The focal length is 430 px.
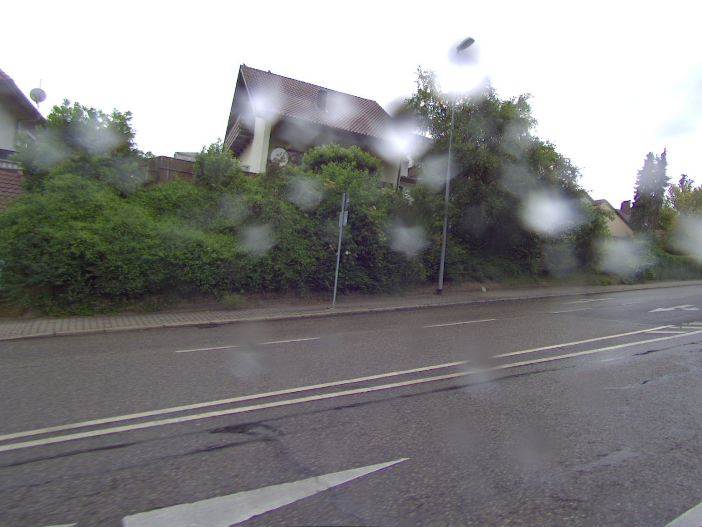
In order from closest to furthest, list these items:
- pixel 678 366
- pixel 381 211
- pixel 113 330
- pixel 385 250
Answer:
pixel 678 366, pixel 113 330, pixel 381 211, pixel 385 250

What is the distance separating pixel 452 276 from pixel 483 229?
374 cm

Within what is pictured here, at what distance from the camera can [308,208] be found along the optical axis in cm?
1619

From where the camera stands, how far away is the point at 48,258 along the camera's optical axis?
10.6 metres

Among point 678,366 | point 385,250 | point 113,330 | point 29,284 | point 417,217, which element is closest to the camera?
point 678,366

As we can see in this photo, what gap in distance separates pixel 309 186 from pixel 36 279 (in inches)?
358

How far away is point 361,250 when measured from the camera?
1597 centimetres

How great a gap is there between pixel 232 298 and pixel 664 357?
33.9 ft

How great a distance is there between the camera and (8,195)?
12.2m

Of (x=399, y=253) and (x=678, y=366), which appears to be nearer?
(x=678, y=366)

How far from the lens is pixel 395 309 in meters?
14.0

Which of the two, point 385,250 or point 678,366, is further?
point 385,250

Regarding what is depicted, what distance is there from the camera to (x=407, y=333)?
933cm

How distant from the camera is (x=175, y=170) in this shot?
53.1 ft

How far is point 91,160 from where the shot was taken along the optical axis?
42.3 feet

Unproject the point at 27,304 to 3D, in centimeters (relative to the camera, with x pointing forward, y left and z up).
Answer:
(1051, 805, -98)

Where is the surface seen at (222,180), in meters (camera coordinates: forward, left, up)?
(15.41, 4.63, 2.87)

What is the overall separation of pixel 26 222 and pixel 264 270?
6358mm

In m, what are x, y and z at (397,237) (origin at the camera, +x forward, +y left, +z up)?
(16.58, -1.77, 0.96)

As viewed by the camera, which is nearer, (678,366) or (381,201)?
(678,366)

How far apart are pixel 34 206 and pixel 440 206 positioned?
1397cm

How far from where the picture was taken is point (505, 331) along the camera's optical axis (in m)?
9.83

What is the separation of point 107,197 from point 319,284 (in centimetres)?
711
